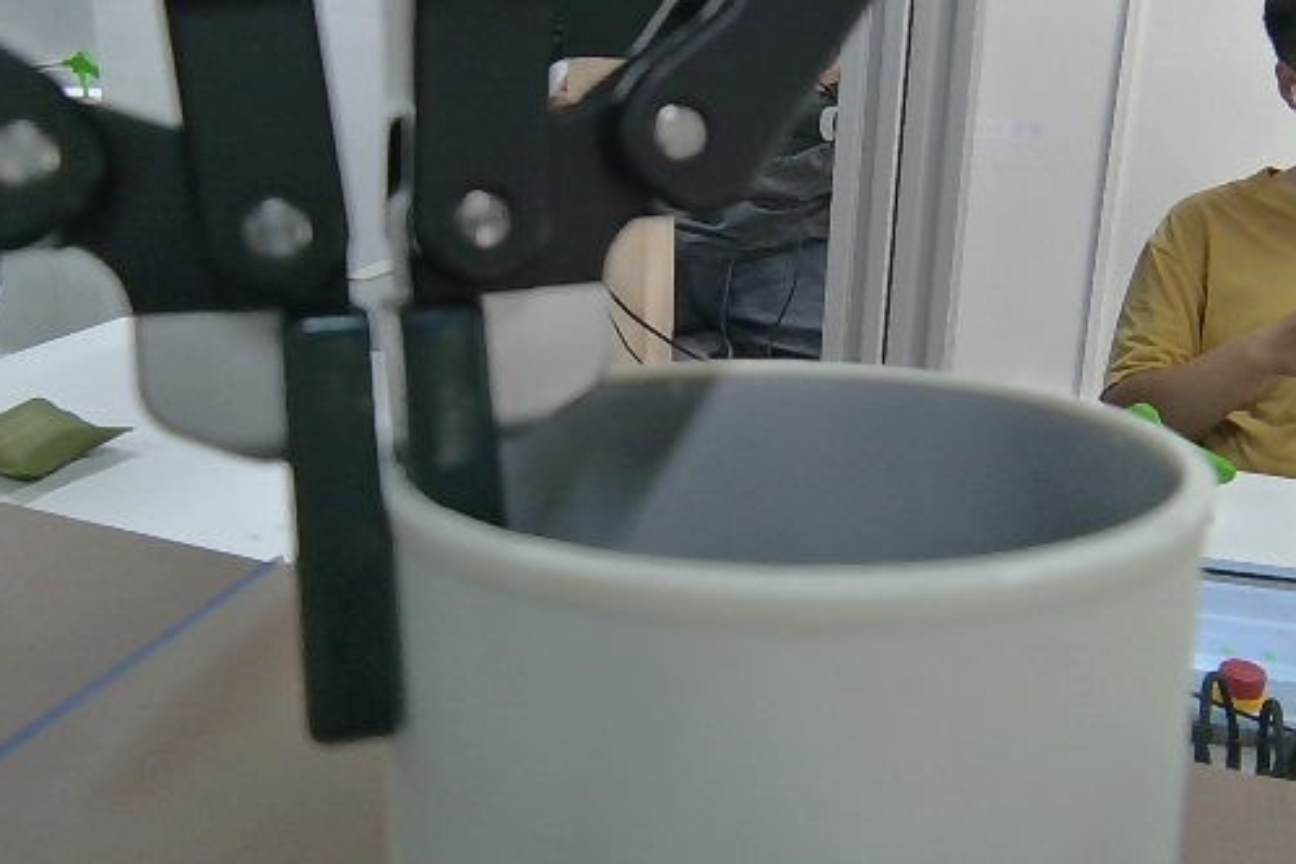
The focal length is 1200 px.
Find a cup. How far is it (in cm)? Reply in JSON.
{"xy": [813, 659], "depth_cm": 8.6}
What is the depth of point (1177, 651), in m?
0.100
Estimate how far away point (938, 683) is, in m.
0.088
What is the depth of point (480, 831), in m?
0.099
